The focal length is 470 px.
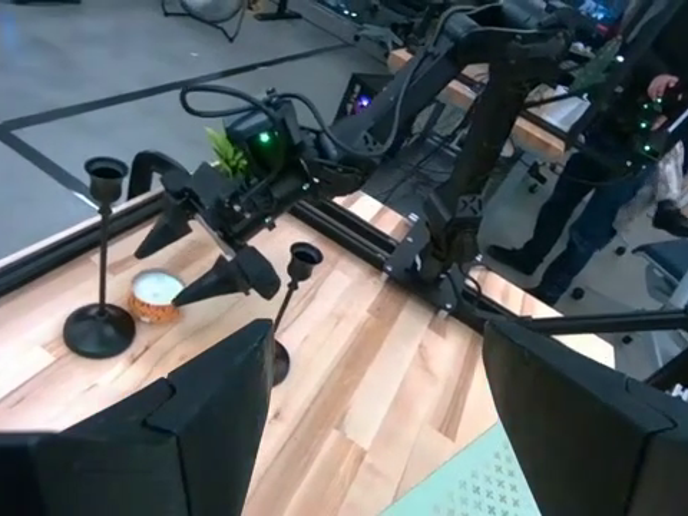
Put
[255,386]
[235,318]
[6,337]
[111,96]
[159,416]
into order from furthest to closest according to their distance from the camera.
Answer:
[111,96] > [235,318] > [6,337] > [255,386] > [159,416]

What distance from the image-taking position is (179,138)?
248.9cm

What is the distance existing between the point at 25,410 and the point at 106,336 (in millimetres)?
98

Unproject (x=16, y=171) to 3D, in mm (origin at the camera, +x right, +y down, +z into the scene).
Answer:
(-1335, -353, 1865)

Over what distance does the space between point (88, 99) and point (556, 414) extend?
2842mm

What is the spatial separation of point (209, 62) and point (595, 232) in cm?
279.0

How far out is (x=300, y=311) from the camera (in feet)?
2.082

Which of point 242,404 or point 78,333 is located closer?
point 242,404

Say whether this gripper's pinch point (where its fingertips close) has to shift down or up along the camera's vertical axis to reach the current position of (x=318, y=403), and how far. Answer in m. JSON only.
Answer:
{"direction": "down", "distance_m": 0.149}

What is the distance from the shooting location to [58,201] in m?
1.837

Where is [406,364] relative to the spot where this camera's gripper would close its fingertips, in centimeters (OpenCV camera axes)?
(7.5, 12.5, 52.3)

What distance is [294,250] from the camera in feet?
1.497

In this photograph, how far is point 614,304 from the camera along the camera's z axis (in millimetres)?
2715

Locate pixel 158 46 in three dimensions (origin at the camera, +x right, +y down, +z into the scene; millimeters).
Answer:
(-1306, -1485, 3243)

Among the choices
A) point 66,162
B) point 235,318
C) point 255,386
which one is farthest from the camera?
point 66,162

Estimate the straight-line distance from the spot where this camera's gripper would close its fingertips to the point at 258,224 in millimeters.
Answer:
410

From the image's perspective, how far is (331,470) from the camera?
0.483 m

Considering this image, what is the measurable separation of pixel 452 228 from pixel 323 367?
271mm

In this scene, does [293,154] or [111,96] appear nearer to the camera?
[293,154]

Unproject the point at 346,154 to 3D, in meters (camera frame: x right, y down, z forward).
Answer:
(0.002, -0.115, 0.518)

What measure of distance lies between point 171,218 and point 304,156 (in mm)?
174

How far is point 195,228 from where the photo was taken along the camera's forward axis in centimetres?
67.8

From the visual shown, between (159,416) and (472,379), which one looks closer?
(159,416)

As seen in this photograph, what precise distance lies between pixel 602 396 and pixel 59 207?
211.0 cm

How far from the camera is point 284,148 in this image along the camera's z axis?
49.5 cm

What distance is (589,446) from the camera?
0.069 metres

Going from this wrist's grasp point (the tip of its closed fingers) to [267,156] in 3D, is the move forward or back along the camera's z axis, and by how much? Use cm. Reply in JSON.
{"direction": "forward", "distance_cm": 38.3}
